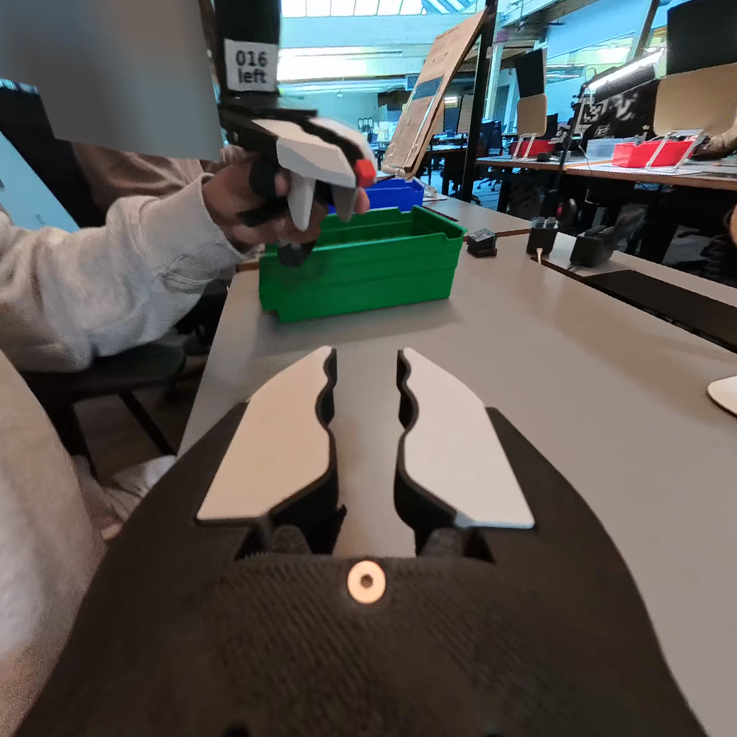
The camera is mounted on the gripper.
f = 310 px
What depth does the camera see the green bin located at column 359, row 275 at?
It's about 16.9 inches away.

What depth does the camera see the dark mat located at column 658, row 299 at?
It's about 17.5 inches away.

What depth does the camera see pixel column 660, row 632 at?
It's about 6.3 inches away.

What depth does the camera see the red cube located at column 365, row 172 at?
It's about 7.4 inches away.

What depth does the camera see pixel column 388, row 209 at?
It's about 22.7 inches away.

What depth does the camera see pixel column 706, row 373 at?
It's about 12.4 inches away.

